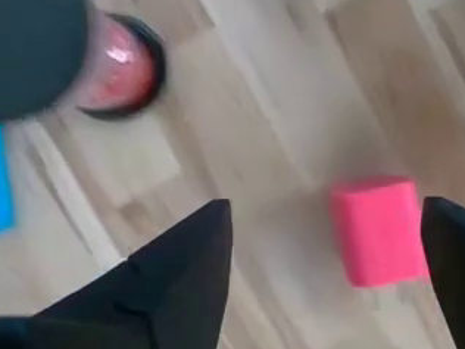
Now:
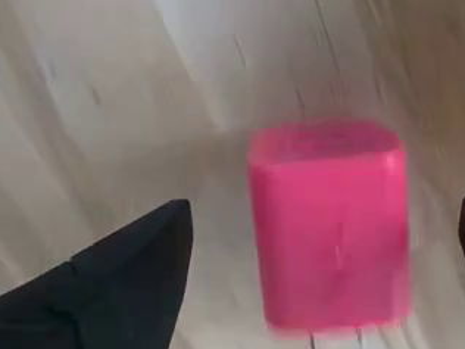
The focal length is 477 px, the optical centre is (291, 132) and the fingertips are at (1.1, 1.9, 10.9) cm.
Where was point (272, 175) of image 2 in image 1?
[351, 198]
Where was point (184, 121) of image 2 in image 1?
[288, 184]
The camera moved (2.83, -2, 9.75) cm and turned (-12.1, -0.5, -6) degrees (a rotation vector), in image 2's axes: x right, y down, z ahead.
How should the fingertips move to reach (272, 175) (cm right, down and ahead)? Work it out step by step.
In image 1: (351, 198)
Lens distortion: small
Corrected for the turn = (351, 198) rotated by (12.1, 0.5, 6) degrees = (353, 103)
Parallax in x = 353 - 272 = 81 px
Pixels from centre = 353 - 291 = 62 px
Depth = (focal length · move right - pixels from centre · move ahead) / parallax = (477 · 2.83 - 62 · 9.75) / 81 = (1349.91 - 604.5) / 81 = 745.41 / 81 = 9.2 cm
Right of the camera = (x - centre x) · depth / focal length = (272 - 291) · 9.2 / 477 = -0.4 cm
Down from the camera = (y - centre y) · depth / focal length = (175 - 132) · 9.2 / 477 = 0.8 cm
From the fingertips = (right, down, depth) - fingertips = (-0.4, 0.8, 9.2) - (1.1, 1.9, 10.9) = (-1.5, -1.1, -1.7) cm
Between the fingers? maybe
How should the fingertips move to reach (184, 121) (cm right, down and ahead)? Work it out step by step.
In image 1: (288, 184)
Lens distortion: small
Corrected for the turn = (288, 184) rotated by (12.1, 0.5, 6) degrees = (292, 83)
Parallax in x = 292 - 184 = 108 px
Pixels from centre = 292 - 291 = 1 px
Depth = (focal length · move right - pixels from centre · move ahead) / parallax = (477 · 2.83 - 1 · 9.75) / 108 = (1349.91 - 9.75) / 108 = 1340.16 / 108 = 12.4 cm
Right of the camera = (x - centre x) · depth / focal length = (184 - 291) · 12.4 / 477 = -2.8 cm
Down from the camera = (y - centre y) · depth / focal length = (121 - 132) · 12.4 / 477 = -0.3 cm
From the fingertips = (right, down, depth) - fingertips = (-2.8, -0.3, 12.4) - (1.1, 1.9, 10.9) = (-3.9, -2.2, 1.5) cm
Between the fingers? no
